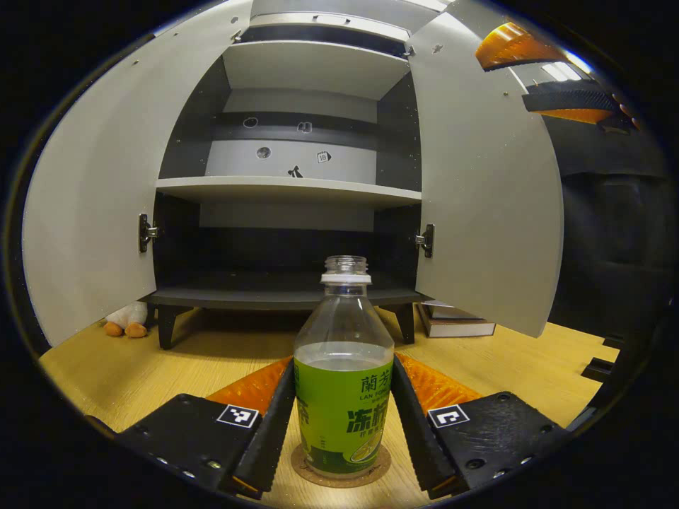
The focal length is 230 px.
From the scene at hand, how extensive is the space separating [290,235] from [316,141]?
1.015ft

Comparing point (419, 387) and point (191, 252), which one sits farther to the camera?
point (191, 252)

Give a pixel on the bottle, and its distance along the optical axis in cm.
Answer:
(344,367), 9.7 cm

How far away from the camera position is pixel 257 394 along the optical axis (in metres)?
0.09

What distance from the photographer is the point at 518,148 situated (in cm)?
16.5

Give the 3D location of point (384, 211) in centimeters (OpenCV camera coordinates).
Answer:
(10.8, -11.8, 52.5)

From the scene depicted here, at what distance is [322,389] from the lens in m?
0.10

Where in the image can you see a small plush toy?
(126, 319)

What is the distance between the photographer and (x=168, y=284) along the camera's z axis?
316mm

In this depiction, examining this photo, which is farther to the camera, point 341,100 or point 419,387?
point 341,100

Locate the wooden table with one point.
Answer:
(105, 375)

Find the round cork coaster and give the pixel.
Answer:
(342,481)

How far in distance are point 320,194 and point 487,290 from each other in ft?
1.03

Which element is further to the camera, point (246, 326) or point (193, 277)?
point (246, 326)

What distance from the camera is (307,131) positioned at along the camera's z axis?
537mm

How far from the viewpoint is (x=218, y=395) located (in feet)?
0.26

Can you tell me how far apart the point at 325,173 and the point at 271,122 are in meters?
0.24

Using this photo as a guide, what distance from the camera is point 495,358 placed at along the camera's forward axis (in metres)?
0.32

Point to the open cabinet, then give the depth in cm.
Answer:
(289, 186), 31.9 cm

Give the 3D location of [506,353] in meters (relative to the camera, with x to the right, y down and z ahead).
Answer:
(0.348, 0.235, 0.329)

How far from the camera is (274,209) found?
529 millimetres

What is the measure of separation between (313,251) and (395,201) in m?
0.27
